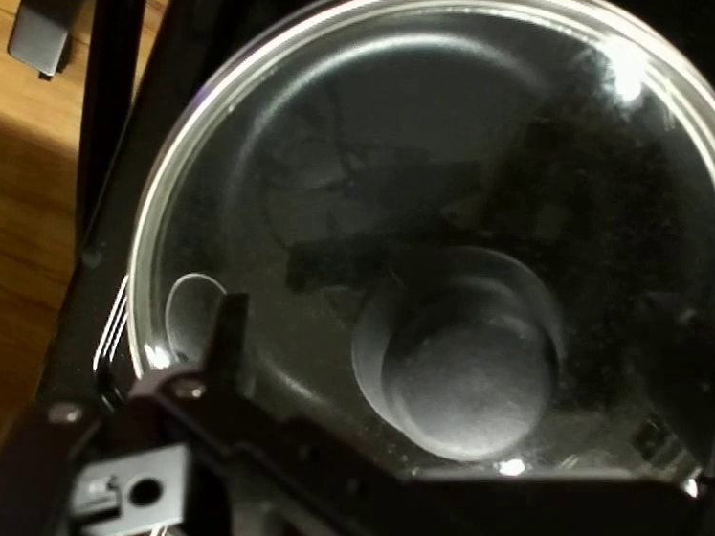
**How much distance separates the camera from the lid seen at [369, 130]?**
216 millimetres

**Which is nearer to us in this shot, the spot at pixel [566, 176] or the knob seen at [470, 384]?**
the knob seen at [470, 384]

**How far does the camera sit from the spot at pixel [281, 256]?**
227 millimetres

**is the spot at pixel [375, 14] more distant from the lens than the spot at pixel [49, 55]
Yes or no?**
no

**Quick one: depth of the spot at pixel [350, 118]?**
215 millimetres

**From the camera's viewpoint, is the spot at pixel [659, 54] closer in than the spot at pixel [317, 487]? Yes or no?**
no

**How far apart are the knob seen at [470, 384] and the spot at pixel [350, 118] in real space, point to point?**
88 millimetres

